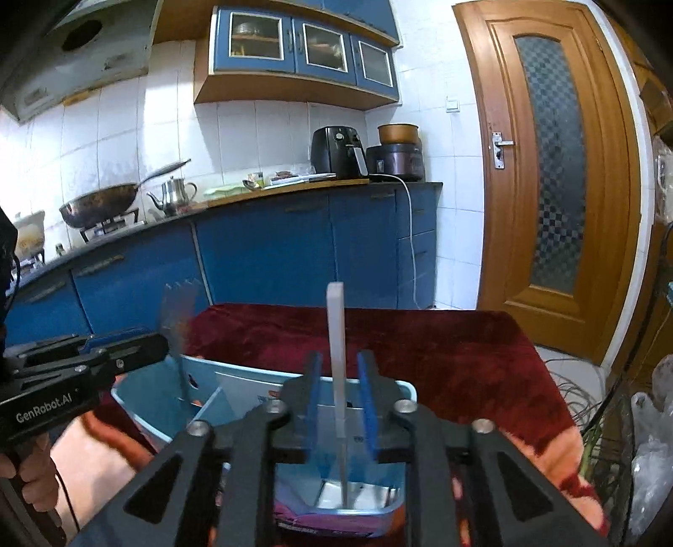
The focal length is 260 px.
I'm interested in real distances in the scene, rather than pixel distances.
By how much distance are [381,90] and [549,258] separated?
1.239 metres

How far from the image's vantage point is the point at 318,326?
1.263ft

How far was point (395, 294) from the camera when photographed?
1.270 m

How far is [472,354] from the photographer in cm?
28.6

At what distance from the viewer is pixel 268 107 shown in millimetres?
1052

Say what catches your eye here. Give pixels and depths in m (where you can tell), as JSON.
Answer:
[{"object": "white plastic utensil", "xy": [336, 328]}, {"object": "cloth-covered table", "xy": [462, 345], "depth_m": 0.304}]

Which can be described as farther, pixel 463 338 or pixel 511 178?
pixel 511 178

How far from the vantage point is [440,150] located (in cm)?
119.6

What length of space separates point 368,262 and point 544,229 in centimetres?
86.6

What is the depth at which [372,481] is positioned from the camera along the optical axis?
0.155 m

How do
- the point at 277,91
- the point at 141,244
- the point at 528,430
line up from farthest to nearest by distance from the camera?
the point at 277,91 → the point at 141,244 → the point at 528,430

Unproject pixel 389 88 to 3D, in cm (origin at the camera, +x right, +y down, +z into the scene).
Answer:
(30.1, -117.7, 113.2)

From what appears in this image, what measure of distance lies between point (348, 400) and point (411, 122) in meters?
1.595

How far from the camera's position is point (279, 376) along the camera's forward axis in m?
0.141

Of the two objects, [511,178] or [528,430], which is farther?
[511,178]

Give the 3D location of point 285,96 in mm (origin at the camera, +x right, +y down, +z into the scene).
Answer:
(-265, -1000, 1019)

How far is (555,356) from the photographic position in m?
0.945

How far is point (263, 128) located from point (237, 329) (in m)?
1.141
